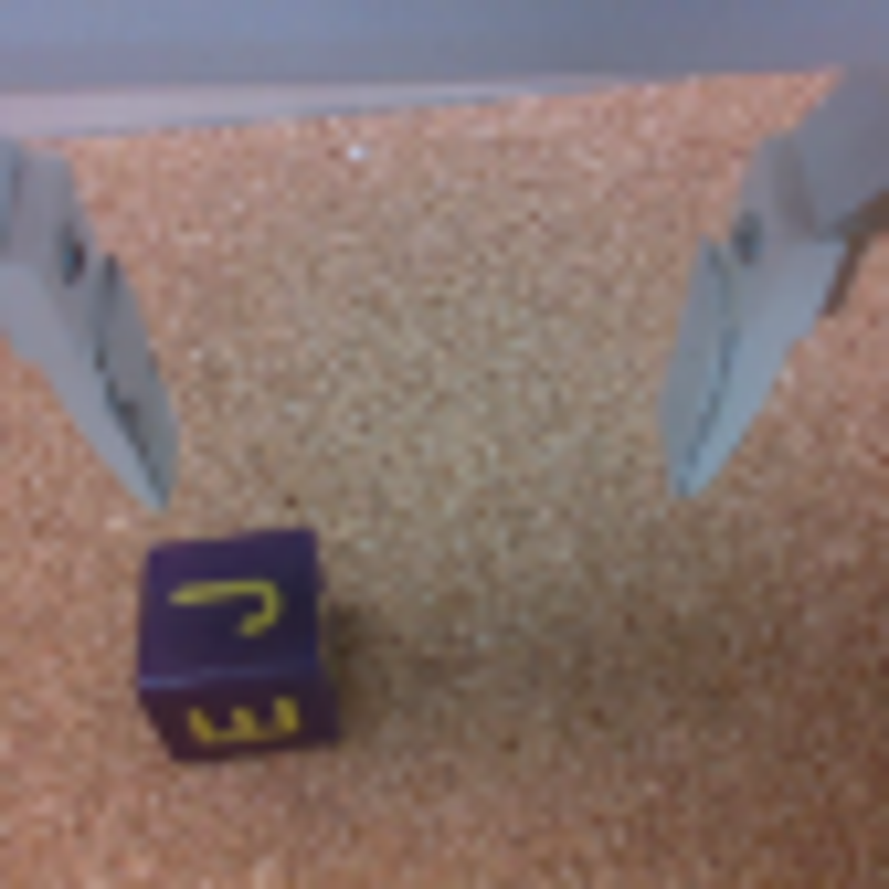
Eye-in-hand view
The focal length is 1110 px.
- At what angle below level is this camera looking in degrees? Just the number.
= 51
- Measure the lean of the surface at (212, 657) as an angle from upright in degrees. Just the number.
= 86
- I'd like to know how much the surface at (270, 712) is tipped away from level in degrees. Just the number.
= 87
